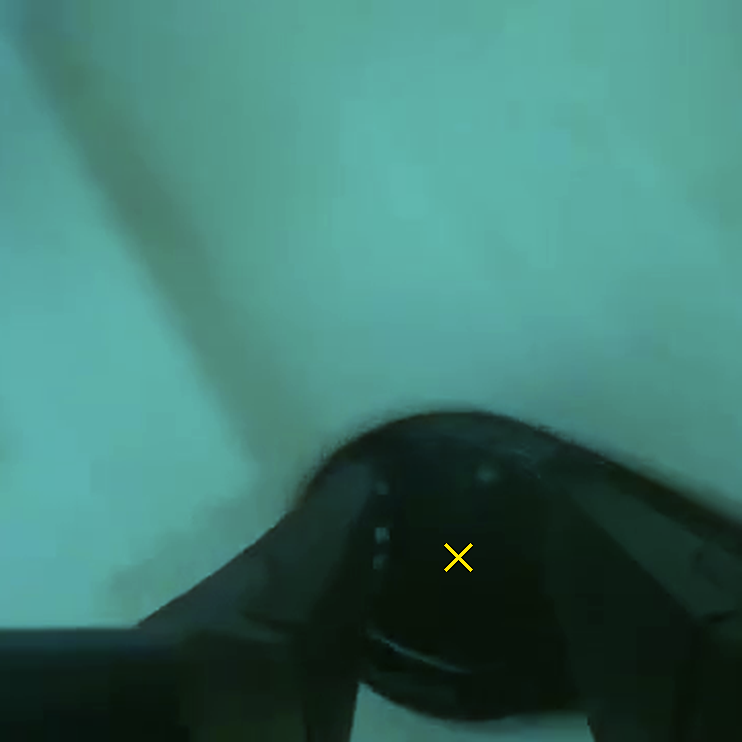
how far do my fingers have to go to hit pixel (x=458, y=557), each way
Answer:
Left by 0.1 centimeters; down by 1.2 centimeters; back by 0.3 centimeters.
